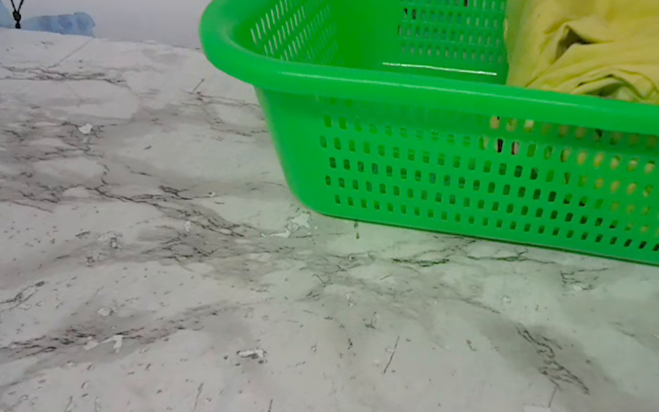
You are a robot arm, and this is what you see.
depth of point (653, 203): 23.9 centimetres.
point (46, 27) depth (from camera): 56.7 centimetres.
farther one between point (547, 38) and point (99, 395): Point (547, 38).
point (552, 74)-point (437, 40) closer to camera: Point (552, 74).
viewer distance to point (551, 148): 23.6 centimetres.
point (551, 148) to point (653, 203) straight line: 5.8 centimetres.
